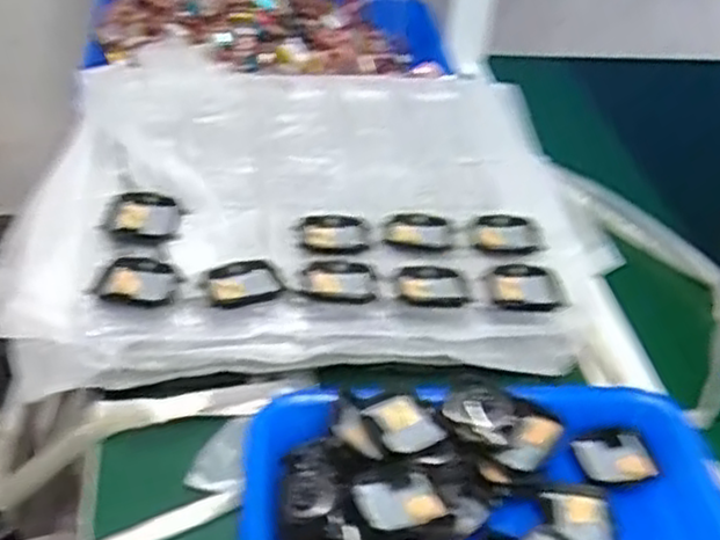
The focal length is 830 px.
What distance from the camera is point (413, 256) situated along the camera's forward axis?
1.704 ft

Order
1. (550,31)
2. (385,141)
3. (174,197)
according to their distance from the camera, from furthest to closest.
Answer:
(550,31)
(385,141)
(174,197)

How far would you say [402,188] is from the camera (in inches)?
22.64

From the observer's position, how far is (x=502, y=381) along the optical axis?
48.5cm

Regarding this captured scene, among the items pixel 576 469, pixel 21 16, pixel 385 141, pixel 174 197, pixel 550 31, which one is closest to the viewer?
pixel 576 469

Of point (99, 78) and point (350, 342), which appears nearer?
point (350, 342)

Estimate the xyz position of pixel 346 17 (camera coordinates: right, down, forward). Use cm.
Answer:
(-1.2, -22.5, 74.3)

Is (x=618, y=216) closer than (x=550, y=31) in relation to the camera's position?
Yes

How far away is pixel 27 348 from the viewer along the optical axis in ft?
1.491

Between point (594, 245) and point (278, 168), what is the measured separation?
221 mm

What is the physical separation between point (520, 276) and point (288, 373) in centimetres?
15.4

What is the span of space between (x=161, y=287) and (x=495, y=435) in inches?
8.23

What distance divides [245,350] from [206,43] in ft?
1.065

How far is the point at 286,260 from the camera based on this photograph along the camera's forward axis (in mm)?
507

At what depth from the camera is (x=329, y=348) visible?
1.595 ft

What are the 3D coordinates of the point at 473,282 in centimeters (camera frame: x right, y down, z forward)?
(7.0, 0.7, 50.7)

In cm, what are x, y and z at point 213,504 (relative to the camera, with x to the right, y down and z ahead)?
(-7.4, 11.9, 42.6)

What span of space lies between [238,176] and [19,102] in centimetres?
99.7

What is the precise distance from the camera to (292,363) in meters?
0.486

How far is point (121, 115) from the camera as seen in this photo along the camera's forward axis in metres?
0.608

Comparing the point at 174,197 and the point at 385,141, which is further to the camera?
the point at 385,141

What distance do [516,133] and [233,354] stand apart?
30.4 cm

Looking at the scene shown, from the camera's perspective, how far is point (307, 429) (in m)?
0.454
